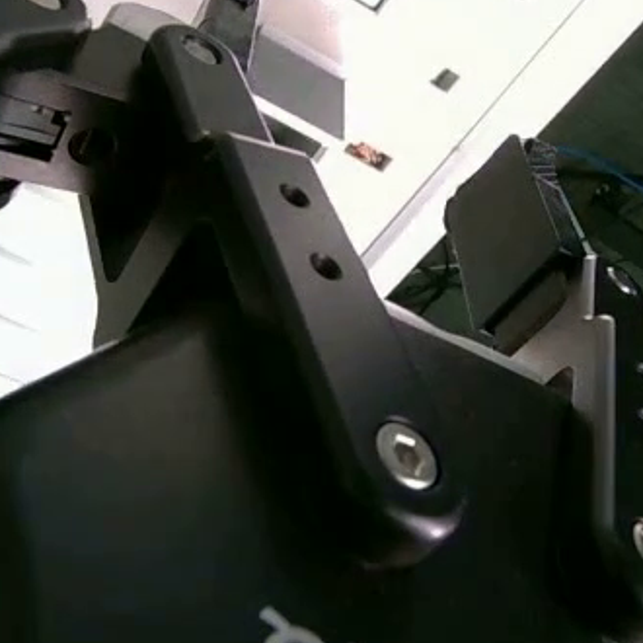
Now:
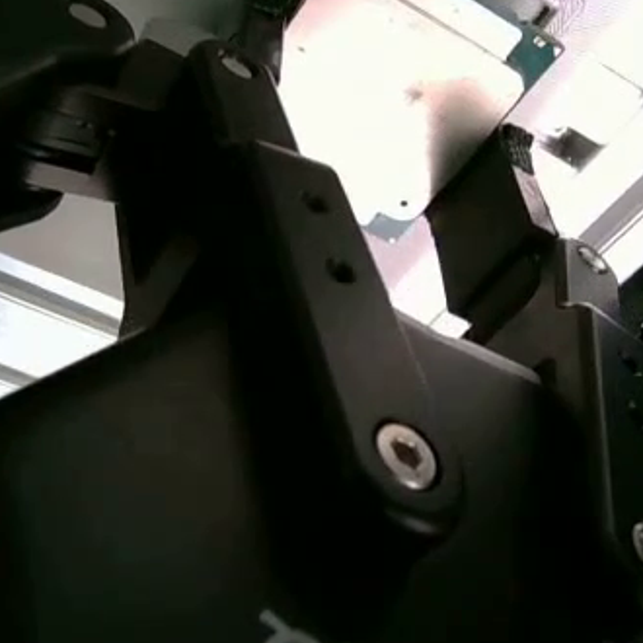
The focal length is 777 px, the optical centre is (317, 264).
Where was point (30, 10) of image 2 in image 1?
on the gripper
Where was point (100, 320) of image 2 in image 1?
hidden
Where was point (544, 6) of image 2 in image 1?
out of view
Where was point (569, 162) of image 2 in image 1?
out of view
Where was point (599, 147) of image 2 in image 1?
out of view
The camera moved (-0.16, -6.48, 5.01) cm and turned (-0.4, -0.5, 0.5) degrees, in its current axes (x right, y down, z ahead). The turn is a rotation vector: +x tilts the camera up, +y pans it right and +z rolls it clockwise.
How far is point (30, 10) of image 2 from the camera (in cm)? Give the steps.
Match in image 1: it moves with the camera, so can't triangulate
Depth ≈ 10.1 cm
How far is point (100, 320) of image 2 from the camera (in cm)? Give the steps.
Match in image 1: hidden, so can't triangulate
Depth ≈ 22.4 cm
